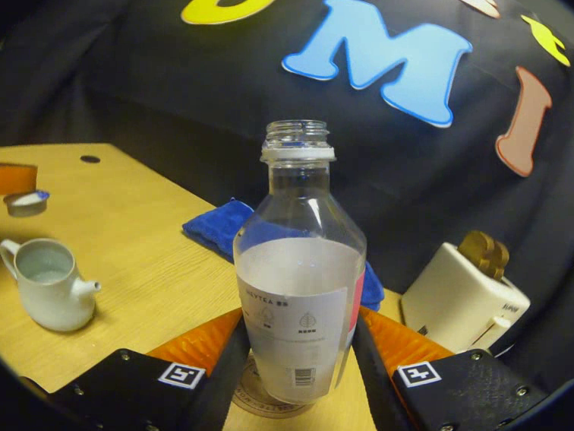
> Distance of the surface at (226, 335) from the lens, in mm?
102 mm
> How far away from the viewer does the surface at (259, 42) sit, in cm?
39.8 cm
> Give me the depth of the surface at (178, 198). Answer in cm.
49.9 cm
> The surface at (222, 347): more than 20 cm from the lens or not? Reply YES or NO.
NO
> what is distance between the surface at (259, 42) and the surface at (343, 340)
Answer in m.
0.584 m
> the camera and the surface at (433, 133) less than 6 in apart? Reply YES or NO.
NO
